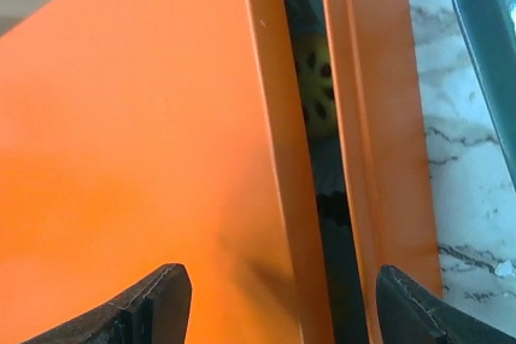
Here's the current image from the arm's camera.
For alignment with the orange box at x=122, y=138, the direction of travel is left.
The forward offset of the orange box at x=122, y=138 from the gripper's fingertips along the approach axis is sixty-four millimetres.
